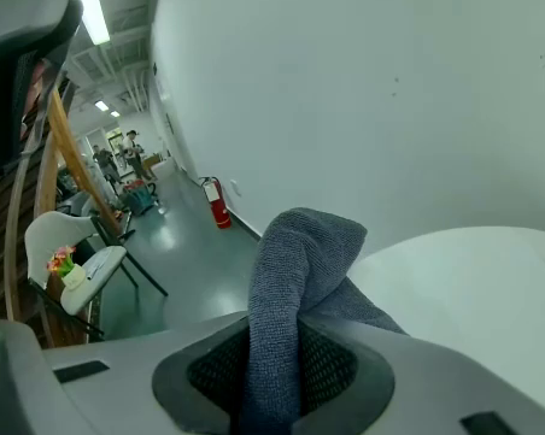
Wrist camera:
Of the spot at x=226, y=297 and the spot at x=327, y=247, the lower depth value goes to the spot at x=327, y=247.
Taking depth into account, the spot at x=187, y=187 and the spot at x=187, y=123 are 1319 millimetres apart.
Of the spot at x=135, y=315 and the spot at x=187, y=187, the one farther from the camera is the spot at x=187, y=187.
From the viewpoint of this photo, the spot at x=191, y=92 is 1121 millimetres away.
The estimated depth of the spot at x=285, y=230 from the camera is 110 millimetres.
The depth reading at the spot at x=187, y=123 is 1533 millimetres.
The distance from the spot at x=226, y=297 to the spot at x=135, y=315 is 645 millimetres.
